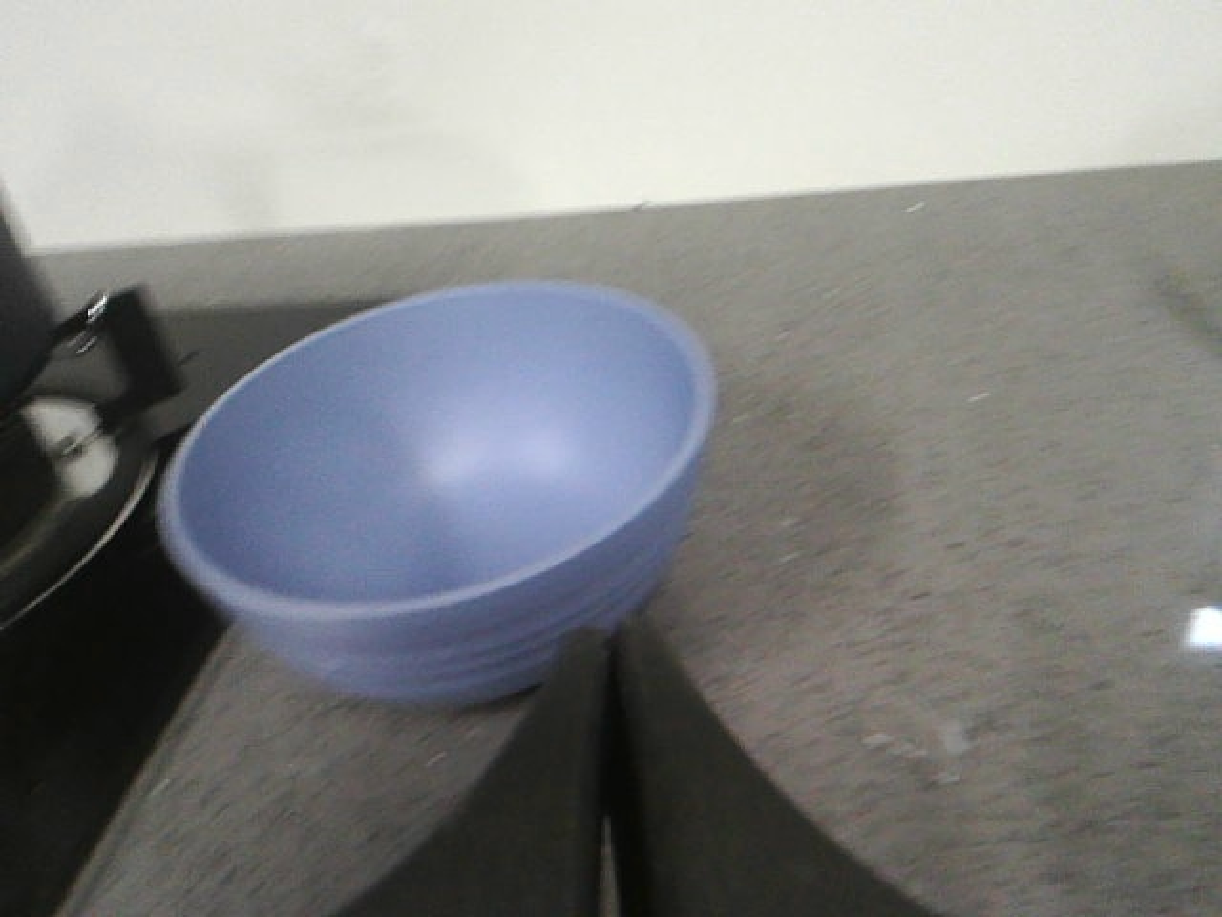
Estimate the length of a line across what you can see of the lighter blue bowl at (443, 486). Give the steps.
Actual span ≈ 14.7 cm
Opposite edges: (250, 633), (675, 317)
Apparent span = √((675 - 250)² + (633 - 317)²) = 530 px
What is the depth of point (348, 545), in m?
0.31
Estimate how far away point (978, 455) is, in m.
0.33
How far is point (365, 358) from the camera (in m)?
0.32
